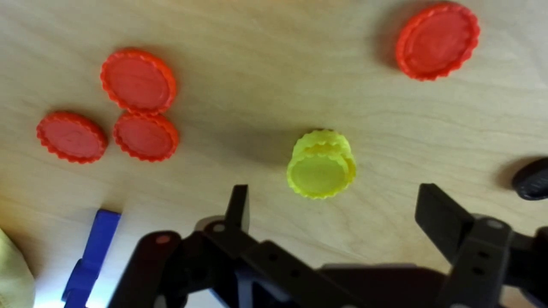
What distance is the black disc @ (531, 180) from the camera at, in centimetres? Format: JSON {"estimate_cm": 18}
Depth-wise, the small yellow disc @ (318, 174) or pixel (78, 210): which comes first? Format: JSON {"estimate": "small yellow disc @ (318, 174)"}
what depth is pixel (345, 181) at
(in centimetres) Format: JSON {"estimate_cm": 16}
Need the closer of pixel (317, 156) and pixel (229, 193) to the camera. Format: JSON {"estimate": "pixel (317, 156)"}
